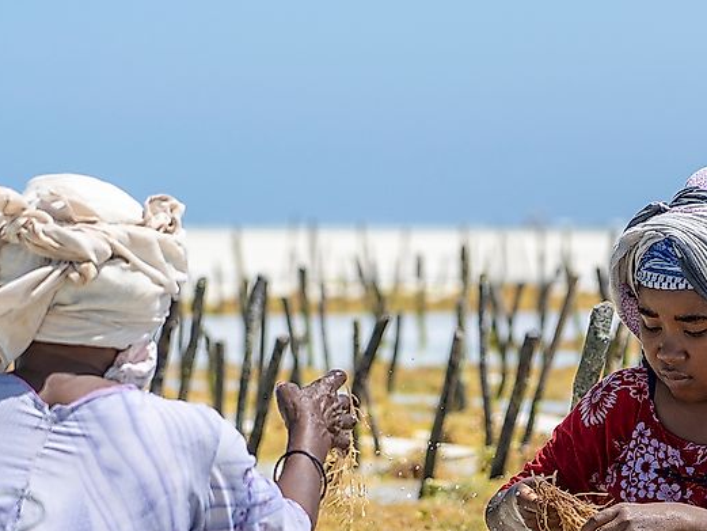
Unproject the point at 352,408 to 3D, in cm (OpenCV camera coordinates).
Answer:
(0, 32, 453)

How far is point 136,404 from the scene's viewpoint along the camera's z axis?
3.96 m

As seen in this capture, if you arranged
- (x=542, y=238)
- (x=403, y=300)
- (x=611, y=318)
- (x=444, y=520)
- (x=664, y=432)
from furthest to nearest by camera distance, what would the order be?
(x=403, y=300) > (x=542, y=238) > (x=444, y=520) > (x=611, y=318) > (x=664, y=432)

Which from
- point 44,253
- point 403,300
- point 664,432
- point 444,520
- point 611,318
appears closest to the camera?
point 44,253

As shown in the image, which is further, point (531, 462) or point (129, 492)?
point (531, 462)

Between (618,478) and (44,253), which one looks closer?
(44,253)

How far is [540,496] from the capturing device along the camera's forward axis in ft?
16.4

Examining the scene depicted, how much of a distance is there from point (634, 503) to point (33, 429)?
166 centimetres

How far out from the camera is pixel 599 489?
207 inches

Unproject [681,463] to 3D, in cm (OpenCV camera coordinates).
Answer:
(83, 50, 508)

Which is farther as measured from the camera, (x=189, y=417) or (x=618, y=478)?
(x=618, y=478)

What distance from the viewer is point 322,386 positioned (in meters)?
4.41

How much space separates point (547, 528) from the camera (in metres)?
5.03

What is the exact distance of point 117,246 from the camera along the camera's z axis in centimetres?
394

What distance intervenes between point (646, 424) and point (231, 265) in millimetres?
58895

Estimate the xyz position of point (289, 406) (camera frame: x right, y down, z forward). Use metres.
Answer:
(-0.14, 0.30, 4.39)

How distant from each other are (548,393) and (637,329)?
53.0 feet

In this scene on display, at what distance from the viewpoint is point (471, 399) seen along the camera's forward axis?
20552 mm

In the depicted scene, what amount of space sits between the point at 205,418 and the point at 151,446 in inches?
5.4

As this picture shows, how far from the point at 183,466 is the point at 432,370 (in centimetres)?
2050

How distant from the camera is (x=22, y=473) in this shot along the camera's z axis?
3837 mm

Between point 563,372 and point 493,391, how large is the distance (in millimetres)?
2690

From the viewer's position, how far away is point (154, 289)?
400 centimetres
